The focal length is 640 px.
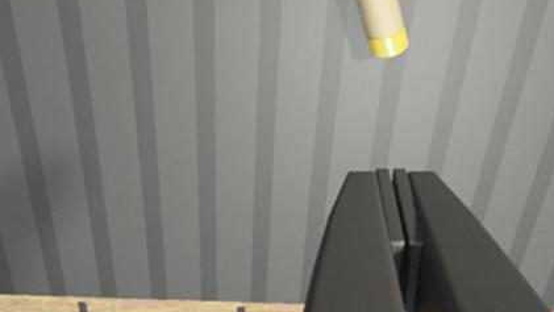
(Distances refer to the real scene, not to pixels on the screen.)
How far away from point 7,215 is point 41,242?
0.025 meters

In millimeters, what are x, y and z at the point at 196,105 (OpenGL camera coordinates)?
(-39, 25, -316)

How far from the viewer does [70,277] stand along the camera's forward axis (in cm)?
38.5

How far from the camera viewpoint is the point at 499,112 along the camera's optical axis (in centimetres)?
31.5

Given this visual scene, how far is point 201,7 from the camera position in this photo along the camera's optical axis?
28.6cm

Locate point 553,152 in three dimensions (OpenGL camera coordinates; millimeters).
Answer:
(144, 2, -329)

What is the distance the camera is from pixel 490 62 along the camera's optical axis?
0.982 feet

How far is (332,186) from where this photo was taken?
1.127 ft

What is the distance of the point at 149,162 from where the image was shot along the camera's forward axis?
0.336m

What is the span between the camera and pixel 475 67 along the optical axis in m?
0.301

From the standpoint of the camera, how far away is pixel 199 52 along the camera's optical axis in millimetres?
299

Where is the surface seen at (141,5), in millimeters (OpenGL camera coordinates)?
(-60, 67, -286)

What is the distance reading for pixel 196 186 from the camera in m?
0.345
